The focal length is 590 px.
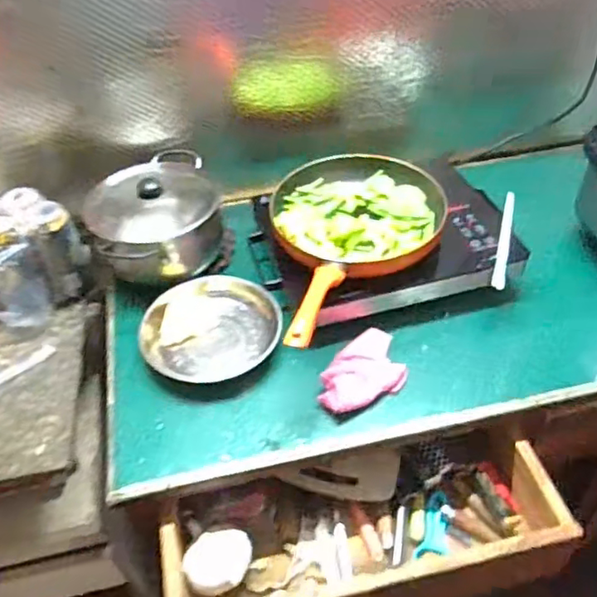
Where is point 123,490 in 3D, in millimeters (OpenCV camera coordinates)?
(-223, 244, 745)

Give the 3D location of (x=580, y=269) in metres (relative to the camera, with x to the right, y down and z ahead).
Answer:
(0.518, -0.054, 1.075)

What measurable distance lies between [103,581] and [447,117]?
1.103m

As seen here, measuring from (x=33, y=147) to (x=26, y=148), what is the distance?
0.046ft

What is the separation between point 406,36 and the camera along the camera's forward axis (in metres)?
1.081

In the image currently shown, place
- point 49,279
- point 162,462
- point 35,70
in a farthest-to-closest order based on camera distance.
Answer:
point 35,70 → point 49,279 → point 162,462

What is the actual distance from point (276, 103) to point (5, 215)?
51.3 cm

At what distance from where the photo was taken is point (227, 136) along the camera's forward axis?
1124 mm

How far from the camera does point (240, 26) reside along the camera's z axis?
1.014 metres

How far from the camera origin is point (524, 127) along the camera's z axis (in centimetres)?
123.0

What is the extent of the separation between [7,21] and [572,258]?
3.578 feet

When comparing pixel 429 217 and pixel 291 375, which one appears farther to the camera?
pixel 429 217

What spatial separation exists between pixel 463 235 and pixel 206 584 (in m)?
0.661

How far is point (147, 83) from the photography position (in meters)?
1.034

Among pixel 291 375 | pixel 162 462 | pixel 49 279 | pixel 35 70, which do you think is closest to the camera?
pixel 162 462

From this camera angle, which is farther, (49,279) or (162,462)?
(49,279)

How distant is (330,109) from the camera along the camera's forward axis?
1151mm

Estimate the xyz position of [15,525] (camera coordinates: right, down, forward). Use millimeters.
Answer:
(-466, 373, 964)

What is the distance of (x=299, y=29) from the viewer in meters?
1.031

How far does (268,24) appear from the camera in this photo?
1018mm

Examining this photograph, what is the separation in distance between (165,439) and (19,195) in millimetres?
492

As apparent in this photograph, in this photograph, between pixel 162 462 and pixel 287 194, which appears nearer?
pixel 162 462

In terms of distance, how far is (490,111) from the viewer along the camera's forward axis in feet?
3.952
